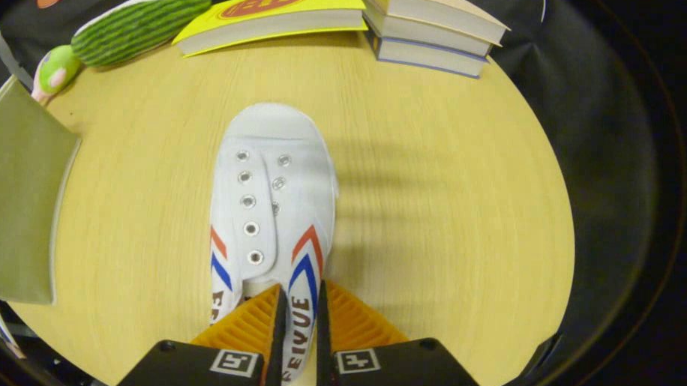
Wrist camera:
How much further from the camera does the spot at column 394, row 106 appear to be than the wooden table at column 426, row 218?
About 1.9 inches.
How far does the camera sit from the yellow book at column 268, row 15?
About 8.6 inches.
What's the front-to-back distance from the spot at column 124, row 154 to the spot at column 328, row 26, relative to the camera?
About 3.0 inches.
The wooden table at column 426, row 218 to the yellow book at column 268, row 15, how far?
About 13.0 inches.
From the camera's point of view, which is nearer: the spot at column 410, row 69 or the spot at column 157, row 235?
The spot at column 157, row 235.
